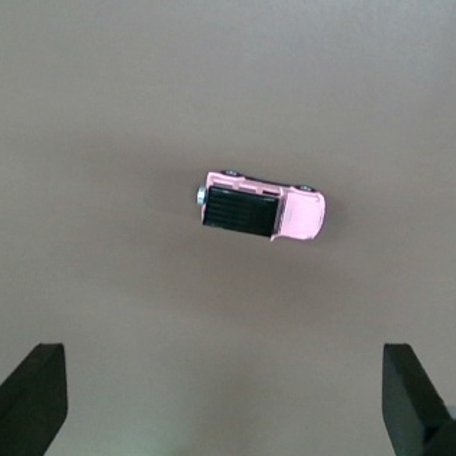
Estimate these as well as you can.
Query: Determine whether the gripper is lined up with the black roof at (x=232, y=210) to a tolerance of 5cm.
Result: Yep
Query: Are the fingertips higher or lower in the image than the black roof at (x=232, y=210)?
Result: Lower
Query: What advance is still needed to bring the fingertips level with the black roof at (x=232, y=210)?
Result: 368mm
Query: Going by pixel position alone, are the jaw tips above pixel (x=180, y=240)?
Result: Nope
